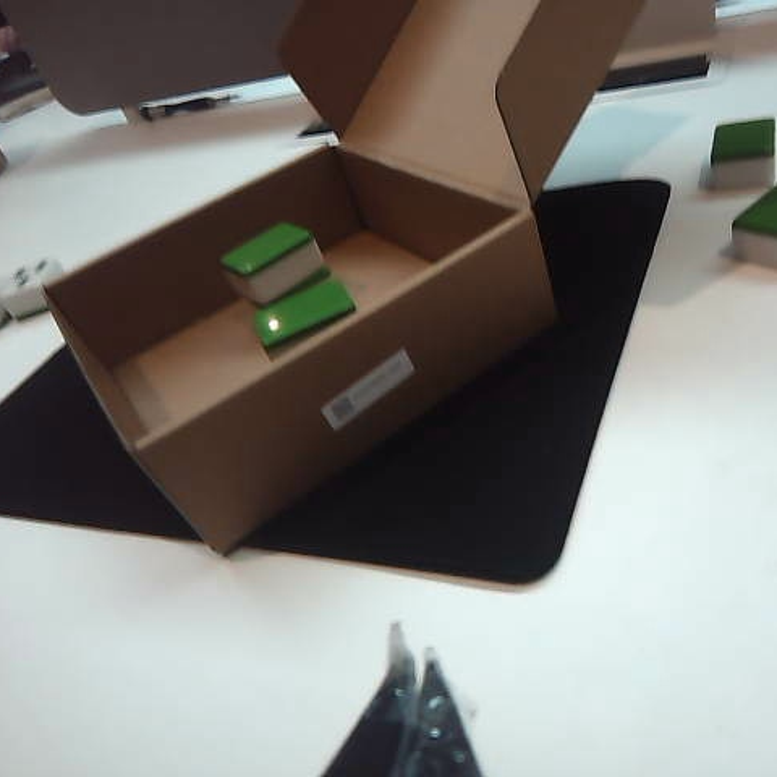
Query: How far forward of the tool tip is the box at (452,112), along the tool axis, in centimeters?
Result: 35.2 centimeters
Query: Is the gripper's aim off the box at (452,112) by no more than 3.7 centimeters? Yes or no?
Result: yes
